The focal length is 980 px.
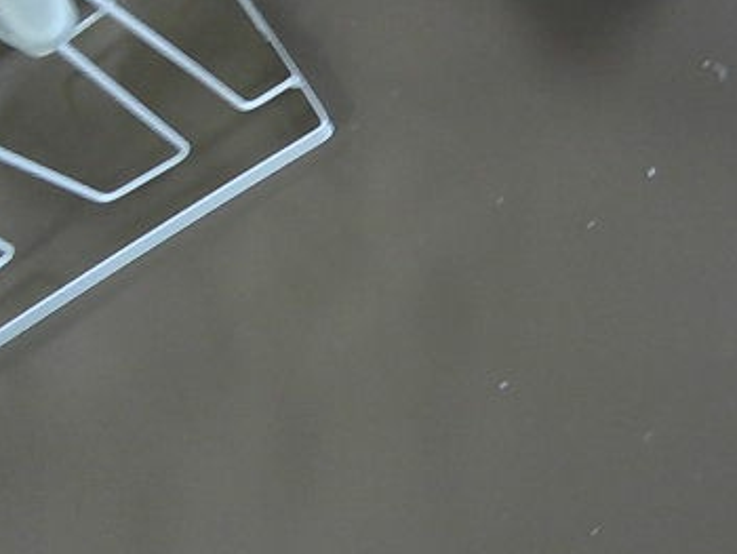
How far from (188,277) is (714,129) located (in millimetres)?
232

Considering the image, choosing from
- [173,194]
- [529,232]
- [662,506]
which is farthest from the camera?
[173,194]

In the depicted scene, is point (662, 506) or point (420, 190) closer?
point (662, 506)

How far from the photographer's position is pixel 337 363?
41.0cm

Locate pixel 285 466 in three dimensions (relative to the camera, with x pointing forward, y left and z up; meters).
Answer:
(0.407, 0.033, -0.076)

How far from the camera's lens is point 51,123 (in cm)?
44.7

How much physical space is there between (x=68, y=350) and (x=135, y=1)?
159mm

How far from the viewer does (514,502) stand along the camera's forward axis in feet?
1.278

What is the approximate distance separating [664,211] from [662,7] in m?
0.092

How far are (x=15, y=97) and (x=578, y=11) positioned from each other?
10.02 inches

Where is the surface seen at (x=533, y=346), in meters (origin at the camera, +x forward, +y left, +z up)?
(0.398, -0.067, -0.028)

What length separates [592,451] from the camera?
0.388 meters

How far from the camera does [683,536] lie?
1.238ft

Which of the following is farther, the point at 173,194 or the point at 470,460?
the point at 173,194

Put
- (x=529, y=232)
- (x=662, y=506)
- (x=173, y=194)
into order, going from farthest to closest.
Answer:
(x=173, y=194)
(x=529, y=232)
(x=662, y=506)

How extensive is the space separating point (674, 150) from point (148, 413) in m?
0.245

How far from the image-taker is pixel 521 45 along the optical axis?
419mm

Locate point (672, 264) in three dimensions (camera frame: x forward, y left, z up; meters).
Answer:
(0.394, -0.125, 0.005)

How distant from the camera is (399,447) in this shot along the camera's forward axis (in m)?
0.400

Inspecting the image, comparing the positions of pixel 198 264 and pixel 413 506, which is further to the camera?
pixel 198 264

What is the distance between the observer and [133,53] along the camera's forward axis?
44.6cm

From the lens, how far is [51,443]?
0.424 metres

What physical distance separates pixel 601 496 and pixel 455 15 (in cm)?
21.2
